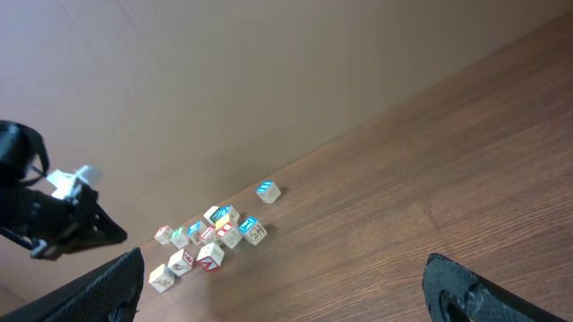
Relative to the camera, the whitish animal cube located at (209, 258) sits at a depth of 46.5 cm.
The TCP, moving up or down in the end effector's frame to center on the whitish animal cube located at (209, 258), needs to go 26.6 cm down.
